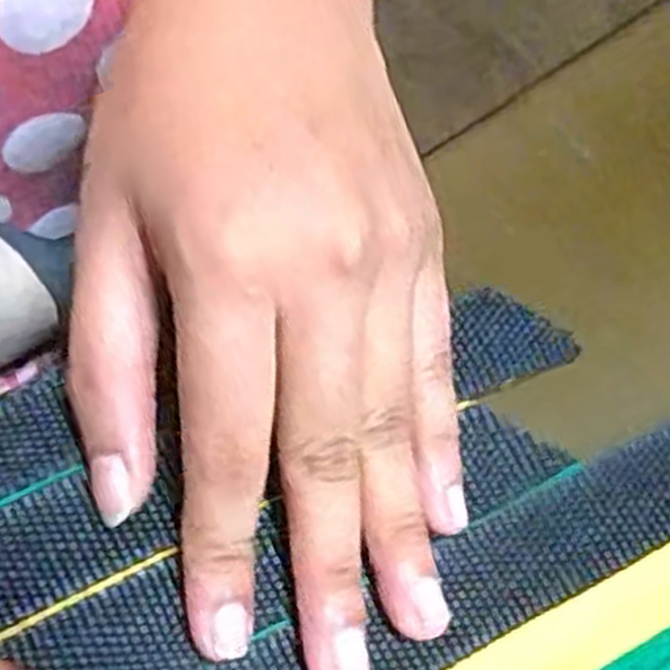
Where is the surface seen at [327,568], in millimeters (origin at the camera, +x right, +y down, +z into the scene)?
(-2, 48, 207)

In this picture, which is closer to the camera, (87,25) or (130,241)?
(130,241)

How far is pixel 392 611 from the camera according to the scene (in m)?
0.21

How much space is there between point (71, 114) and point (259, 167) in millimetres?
88

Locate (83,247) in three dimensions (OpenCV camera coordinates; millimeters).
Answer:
(-54, -18, 222)

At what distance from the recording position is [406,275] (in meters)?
0.22

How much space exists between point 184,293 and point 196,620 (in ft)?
0.22

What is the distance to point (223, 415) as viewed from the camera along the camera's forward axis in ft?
0.65

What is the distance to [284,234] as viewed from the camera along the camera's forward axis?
0.20m

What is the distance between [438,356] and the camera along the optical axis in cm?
22.8

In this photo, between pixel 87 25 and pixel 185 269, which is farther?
pixel 87 25

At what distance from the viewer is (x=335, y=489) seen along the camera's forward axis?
8.26 inches

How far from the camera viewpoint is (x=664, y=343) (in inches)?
13.83

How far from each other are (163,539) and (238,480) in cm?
3.3

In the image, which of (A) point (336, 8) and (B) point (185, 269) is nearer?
(B) point (185, 269)

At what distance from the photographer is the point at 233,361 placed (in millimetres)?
197

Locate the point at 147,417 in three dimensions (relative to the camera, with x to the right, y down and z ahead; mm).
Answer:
(-40, 18, 216)

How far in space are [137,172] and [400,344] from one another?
2.51 inches

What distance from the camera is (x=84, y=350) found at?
8.60 inches
